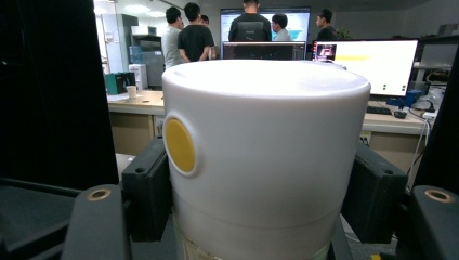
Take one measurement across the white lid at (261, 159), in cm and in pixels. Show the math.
Real size ~ 5.2 cm
Edges: (169, 159), (353, 159)
Size in pixels = 353 - 169 = 184 px
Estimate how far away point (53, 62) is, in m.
1.07
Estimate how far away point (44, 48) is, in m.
1.06
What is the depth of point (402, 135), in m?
1.24
